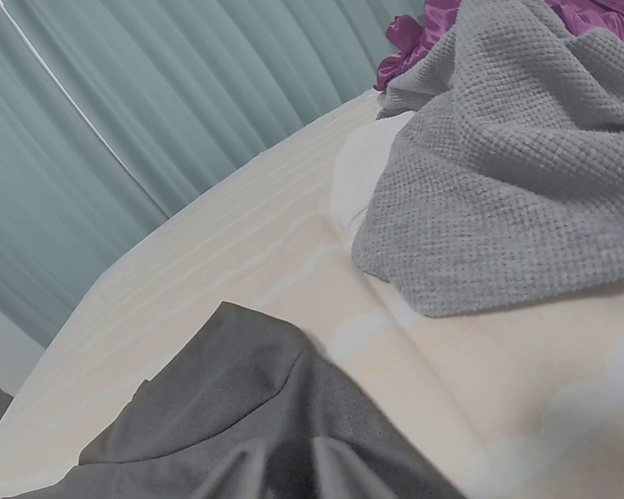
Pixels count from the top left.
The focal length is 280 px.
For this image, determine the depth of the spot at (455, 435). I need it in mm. 74 mm.
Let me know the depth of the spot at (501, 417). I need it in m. 0.071 m.
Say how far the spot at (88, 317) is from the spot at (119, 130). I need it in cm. 99.2 cm.
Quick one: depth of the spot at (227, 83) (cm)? 113.5 cm.
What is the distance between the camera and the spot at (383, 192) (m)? 0.154 m.
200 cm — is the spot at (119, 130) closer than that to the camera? Yep.
